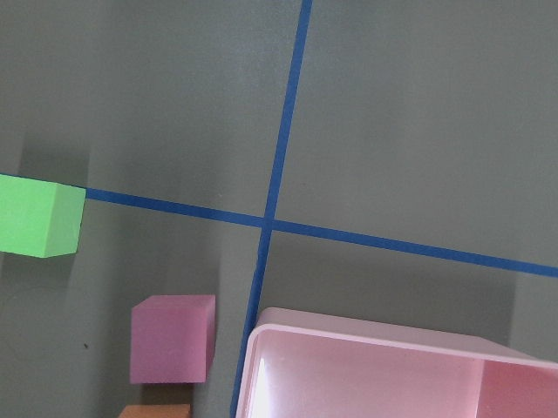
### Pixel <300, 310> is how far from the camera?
approx. 39.0 cm

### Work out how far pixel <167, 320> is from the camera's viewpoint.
approx. 31.6 cm

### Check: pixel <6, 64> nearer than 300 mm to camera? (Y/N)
N

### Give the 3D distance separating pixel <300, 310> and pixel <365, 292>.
approx. 6.6 cm

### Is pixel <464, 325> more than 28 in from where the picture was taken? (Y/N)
N

